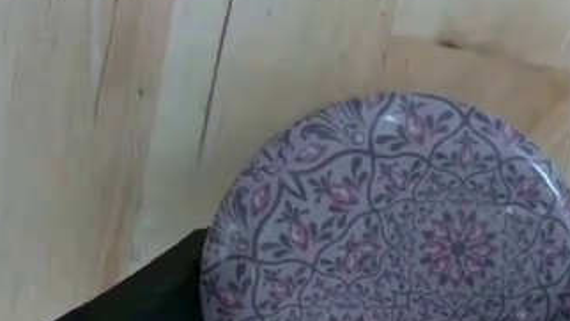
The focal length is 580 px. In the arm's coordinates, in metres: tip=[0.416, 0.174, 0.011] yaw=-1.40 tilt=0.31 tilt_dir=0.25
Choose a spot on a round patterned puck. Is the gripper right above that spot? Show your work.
Round patterned puck: pixel (397, 281)
Spot straight below the gripper: (403, 263)
Gap right in the picture ≈ -0.003 m
Gap up in the picture ≈ 0.002 m
Picture right, in the arm's axes = (cos(yaw), sin(yaw)) = (cos(-1.40), sin(-1.40)) = (0.170, -0.985)
Picture up, in the arm's axes = (-sin(yaw), cos(yaw)) = (0.985, 0.170)
Move = gap right × picture right + gap up × picture up = -0.003 × (0.170, -0.985) + 0.002 × (0.985, 0.170) = (0.001, 0.003) m
Goal = tip + move = (0.416, 0.174) + (0.001, 0.003) = (0.417, 0.177) m
Distance to move = √(0.001² + 0.003²) = 0.003 m
Lined up (within 0.02 m)? 0.003 < 0.02, so yes
